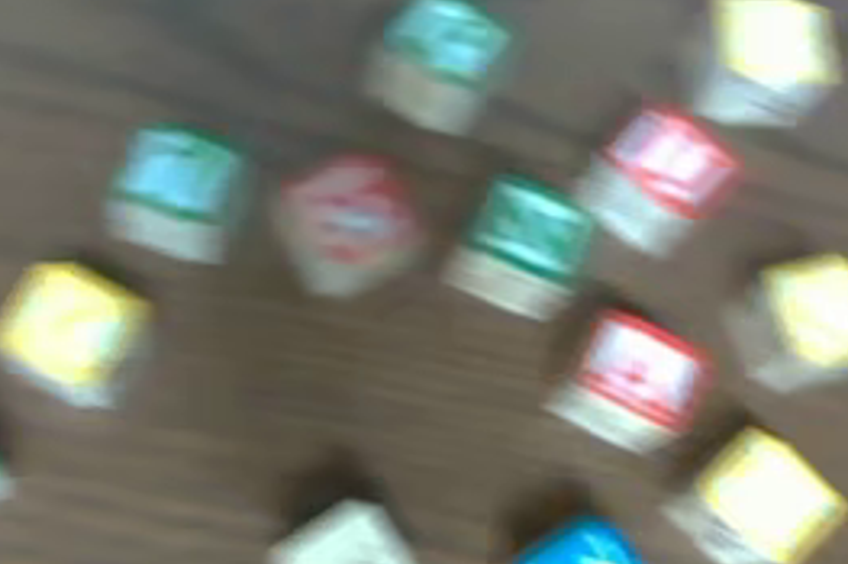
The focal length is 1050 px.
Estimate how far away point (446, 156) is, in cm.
36.8
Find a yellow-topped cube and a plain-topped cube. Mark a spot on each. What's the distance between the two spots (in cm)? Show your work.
Yellow-topped cube: pixel (69, 327), depth ≈ 31.3 cm
Plain-topped cube: pixel (520, 256), depth ≈ 32.9 cm
Gap across the image ≈ 14.0 cm
Depth gap = 32.9 − 31.3 = 1.6 cm
Distance = √(gap across the image² + depth gap²) = √(14.0² + 1.6²) = 14.1 cm
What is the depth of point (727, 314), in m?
0.36
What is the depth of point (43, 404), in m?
0.34
